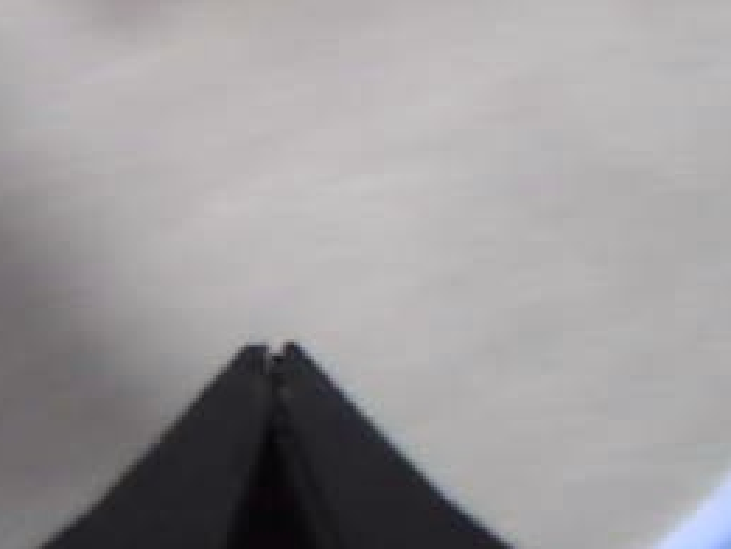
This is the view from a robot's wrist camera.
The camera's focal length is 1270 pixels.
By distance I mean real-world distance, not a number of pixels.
Q: How far is it from pixel (351, 508) over to pixel (331, 547)? Reply in plain English.
A: approx 0.5 cm
Q: Pixel (63, 247): less than 60 cm from camera? (Y/N)
A: Y
Q: Distance from pixel (485, 49) to pixel (721, 135)? Reply in plain English.
A: That's roughly 8.7 cm.
Q: Can you tell how far pixel (721, 135) is from the camera? Reply in plain English.
A: The depth is 45.5 cm.
Q: Compare pixel (351, 508) with pixel (684, 51): which one is closer to the camera? Reply in plain English.
A: The nearer one is pixel (351, 508).
